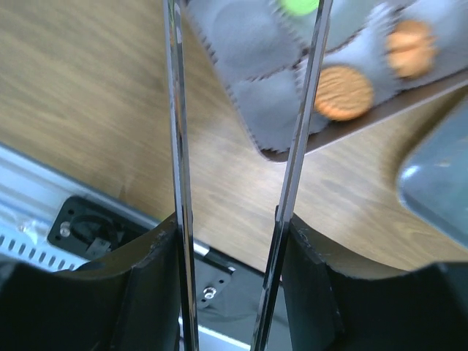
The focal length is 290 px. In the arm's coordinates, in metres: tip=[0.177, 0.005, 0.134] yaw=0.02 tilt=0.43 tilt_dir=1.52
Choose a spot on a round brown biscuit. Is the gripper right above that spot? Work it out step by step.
Round brown biscuit: at (345, 91)
Where the gripper would land: (230, 136)
Gap right in the image ≈ 0.090 m
Gap up in the image ≈ 0.043 m
Image right, in the arm's axes = (cos(yaw), sin(yaw)) = (cos(0.02), sin(0.02)) = (1.000, 0.020)
Image up, in the arm's axes = (-sin(yaw), cos(yaw)) = (-0.020, 1.000)
Move = gap right · image right + gap up · image up = 0.090 · (1.000, 0.020) + 0.043 · (-0.020, 1.000) = (0.089, 0.045) m
Target = tip + move = (0.177, 0.005) + (0.089, 0.045) = (0.266, 0.050) m
Length of the move = √(0.089² + 0.045²) = 0.100 m
Lined up (within 0.02 m)? 0.100 ≥ 0.02, so no
